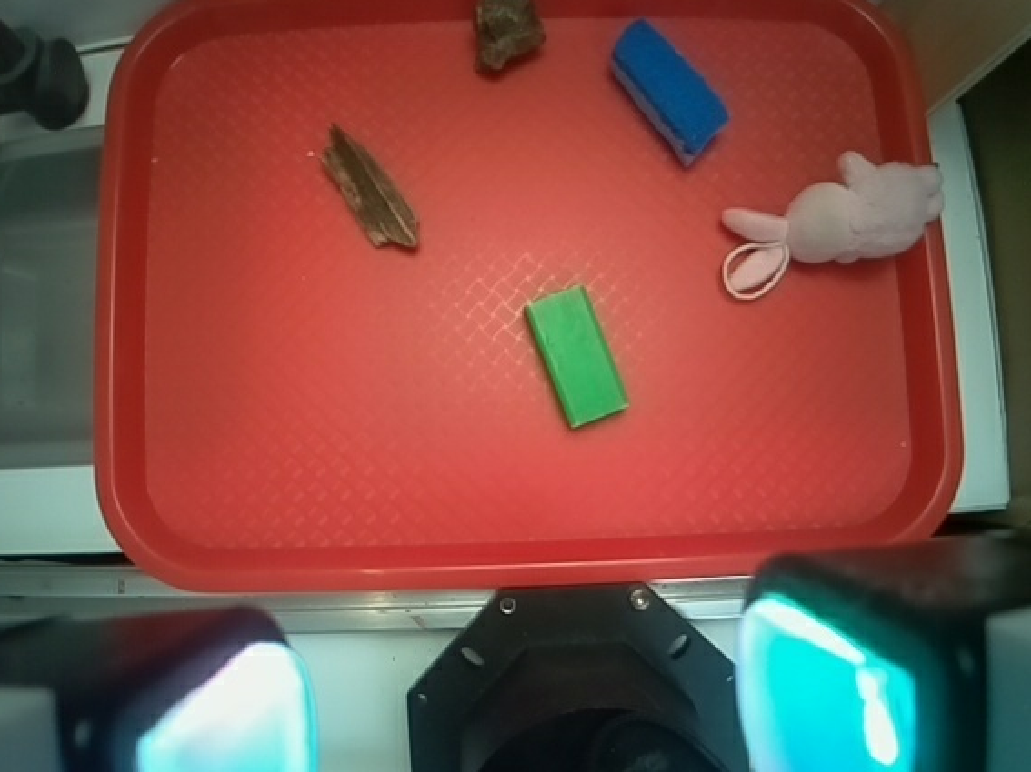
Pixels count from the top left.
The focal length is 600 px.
Width across the blue sponge, please. No need to be exact. Answer: The span of the blue sponge from edge to edge is 3 cm.
Camera distance of the pink plush toy? No need to be exact. Answer: The z-distance from the camera to the pink plush toy is 26 cm.
Across, is the wood chip bigger than 0.98 cm? Answer: yes
Let's figure out how wide the green block is. No need to be exact. Answer: The true width of the green block is 3 cm.
